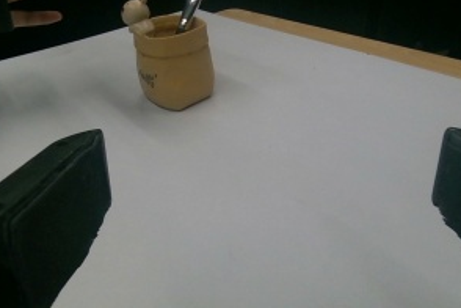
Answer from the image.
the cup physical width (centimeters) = 7.5
